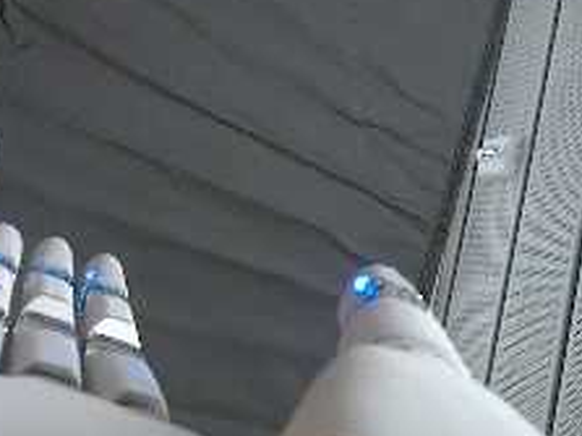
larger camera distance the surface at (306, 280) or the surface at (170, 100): The surface at (306, 280).
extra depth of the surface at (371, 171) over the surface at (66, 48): 294 mm.
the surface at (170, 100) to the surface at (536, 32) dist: 1739 mm.
